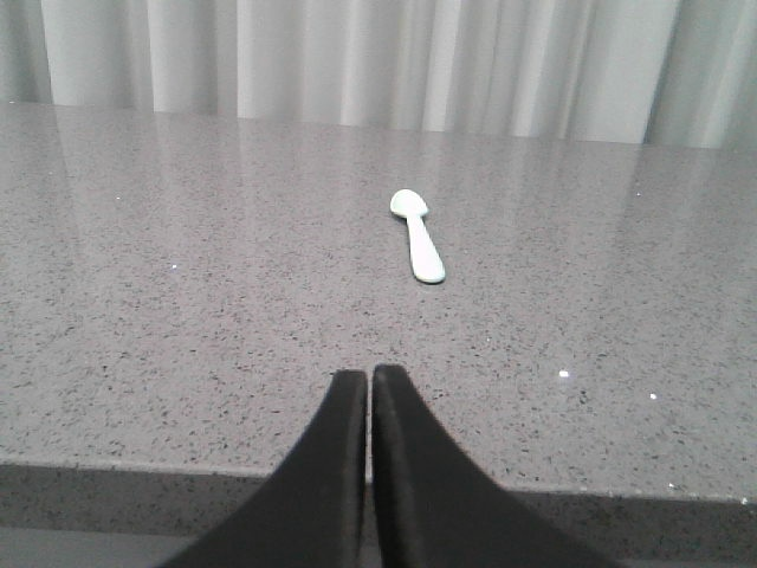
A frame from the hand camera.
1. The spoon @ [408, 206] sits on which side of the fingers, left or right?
right
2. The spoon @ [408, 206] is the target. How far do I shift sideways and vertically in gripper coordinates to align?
right by 4.6 cm; down by 7.3 cm
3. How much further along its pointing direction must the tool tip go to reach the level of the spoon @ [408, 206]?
about 39.2 cm
